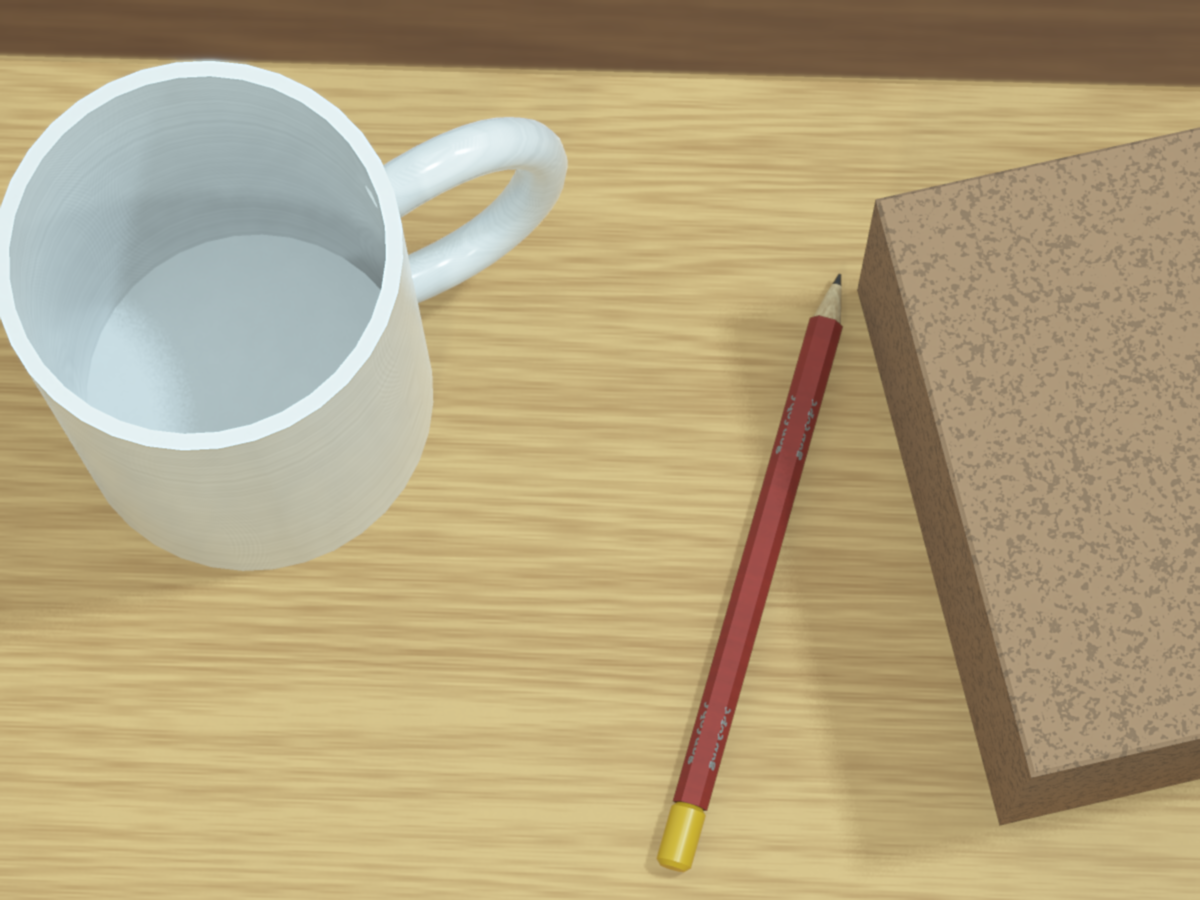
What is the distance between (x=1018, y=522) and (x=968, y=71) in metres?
1.056

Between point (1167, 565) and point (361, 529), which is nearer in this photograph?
point (1167, 565)

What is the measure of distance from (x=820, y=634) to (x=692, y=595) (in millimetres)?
27

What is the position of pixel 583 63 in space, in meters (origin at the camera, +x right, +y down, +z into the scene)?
(-0.008, -0.194, 1.645)

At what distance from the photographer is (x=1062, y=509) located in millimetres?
611

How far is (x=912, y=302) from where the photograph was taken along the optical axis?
0.622 metres

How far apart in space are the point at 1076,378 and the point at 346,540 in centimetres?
15.3

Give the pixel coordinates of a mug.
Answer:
(244, 300)

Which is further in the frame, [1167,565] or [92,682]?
[92,682]

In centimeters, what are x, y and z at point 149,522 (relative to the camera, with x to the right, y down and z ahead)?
(-8.9, 1.4, 64.7)

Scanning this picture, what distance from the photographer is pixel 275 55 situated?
64.88 inches

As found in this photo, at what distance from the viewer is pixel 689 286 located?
0.683m

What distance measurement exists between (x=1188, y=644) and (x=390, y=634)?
0.533 feet

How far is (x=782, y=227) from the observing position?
27.02 inches

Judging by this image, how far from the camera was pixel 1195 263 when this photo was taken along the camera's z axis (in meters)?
0.624

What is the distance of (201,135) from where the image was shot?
627mm

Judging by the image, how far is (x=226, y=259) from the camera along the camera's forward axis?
2.236ft
